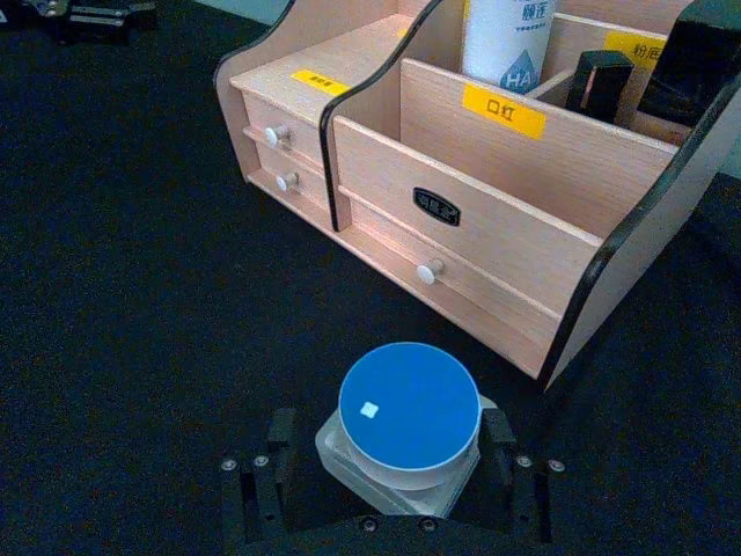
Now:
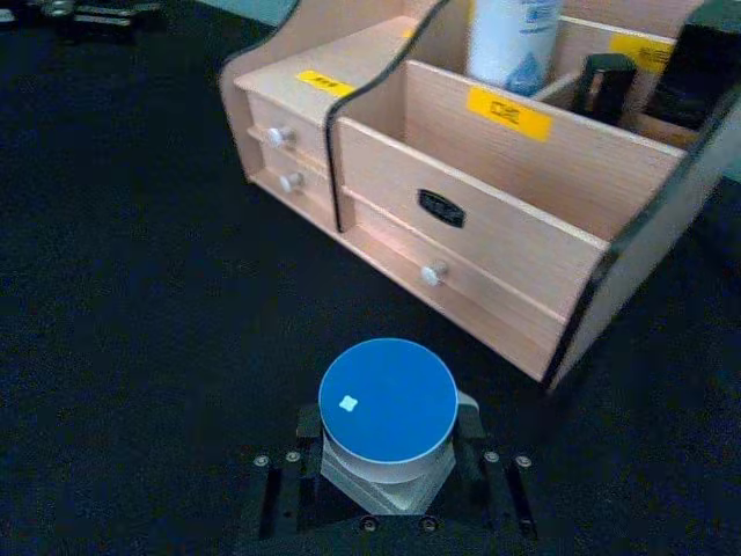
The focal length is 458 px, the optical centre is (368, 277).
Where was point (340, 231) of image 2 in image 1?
[337, 230]
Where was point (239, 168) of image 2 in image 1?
[236, 167]
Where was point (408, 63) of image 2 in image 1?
[403, 61]
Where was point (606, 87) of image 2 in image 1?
[600, 84]
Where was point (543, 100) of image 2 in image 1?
[538, 97]
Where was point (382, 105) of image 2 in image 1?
[377, 104]
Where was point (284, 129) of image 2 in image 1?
[280, 128]
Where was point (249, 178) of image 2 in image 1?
[246, 178]
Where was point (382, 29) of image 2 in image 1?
[378, 27]
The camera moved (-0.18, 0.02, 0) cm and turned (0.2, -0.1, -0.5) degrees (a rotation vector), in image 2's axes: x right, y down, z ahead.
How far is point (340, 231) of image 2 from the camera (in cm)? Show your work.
Match in image 1: (337, 230)
Lens distortion: small
Without the rotation = (337, 230) rotated by (-0.2, 0.1, 0.5) degrees = (338, 231)
Shift in x = 338 - 340 = -2 px, too small to triangulate
Depth by eye ≈ 31.8 cm
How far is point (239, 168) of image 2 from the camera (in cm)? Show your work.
Match in image 1: (236, 167)
Lens distortion: small
Without the rotation = (236, 167) rotated by (-0.2, 0.1, 0.5) degrees = (238, 168)
Shift in x = 238 - 239 = -1 px, too small to triangulate
Depth by eye ≈ 39.5 cm
